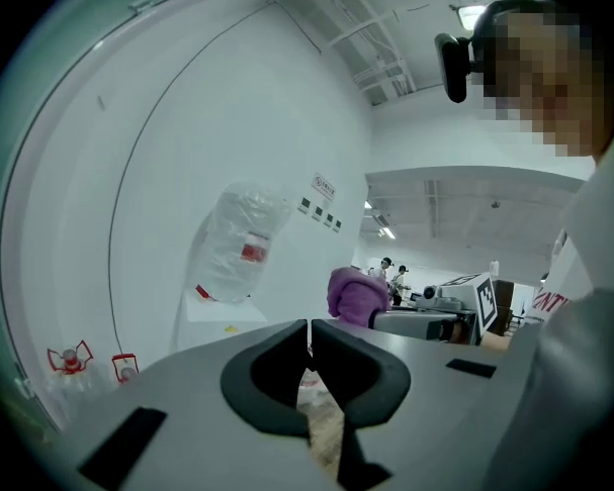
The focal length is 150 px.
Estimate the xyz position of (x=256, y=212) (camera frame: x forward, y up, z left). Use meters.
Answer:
(0.498, 0.112, 0.172)

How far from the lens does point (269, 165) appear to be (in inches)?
29.43

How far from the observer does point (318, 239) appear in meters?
1.09

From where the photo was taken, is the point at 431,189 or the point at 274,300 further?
the point at 431,189

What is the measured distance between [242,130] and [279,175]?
303 mm

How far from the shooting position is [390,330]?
127 mm

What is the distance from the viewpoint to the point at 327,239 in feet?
3.81

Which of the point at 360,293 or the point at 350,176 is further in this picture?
the point at 350,176

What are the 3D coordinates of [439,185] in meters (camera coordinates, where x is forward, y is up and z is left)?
(2.569, 1.309, -2.867)

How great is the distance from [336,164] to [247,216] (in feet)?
3.13

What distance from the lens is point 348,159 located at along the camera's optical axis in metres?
1.24

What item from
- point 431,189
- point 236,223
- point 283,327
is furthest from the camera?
point 431,189

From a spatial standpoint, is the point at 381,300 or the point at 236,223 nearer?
the point at 381,300

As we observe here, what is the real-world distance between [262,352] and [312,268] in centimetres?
103.0

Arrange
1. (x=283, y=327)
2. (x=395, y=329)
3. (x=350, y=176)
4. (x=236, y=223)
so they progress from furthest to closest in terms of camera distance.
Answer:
(x=350, y=176) → (x=236, y=223) → (x=395, y=329) → (x=283, y=327)

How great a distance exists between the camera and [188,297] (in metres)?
0.48

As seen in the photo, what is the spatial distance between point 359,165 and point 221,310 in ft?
5.26

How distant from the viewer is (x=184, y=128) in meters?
0.43

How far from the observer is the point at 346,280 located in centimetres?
14.9

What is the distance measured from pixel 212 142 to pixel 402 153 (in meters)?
1.61

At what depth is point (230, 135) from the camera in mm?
577

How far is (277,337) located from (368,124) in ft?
7.14

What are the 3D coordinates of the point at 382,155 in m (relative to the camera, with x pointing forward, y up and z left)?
(1.405, 0.976, -0.815)
